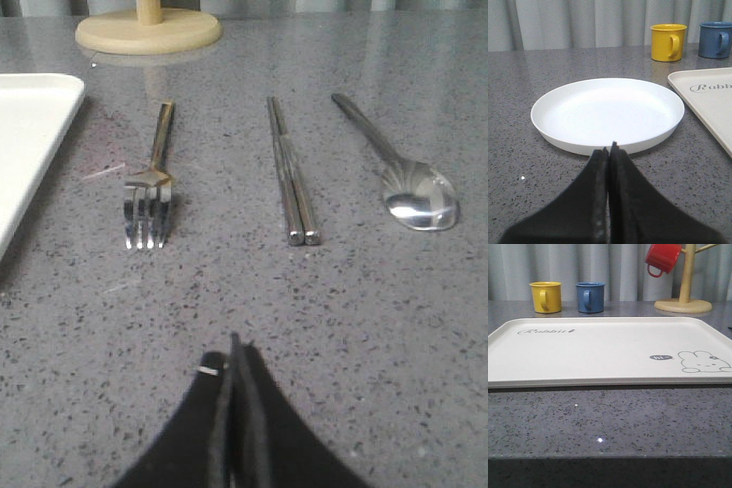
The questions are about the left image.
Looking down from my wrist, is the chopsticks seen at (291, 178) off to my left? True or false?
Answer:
False
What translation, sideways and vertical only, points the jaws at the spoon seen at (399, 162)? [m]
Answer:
Right by 0.096m; up by 0.009m
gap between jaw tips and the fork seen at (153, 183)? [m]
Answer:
0.166m
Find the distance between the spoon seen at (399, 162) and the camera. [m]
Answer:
0.304m
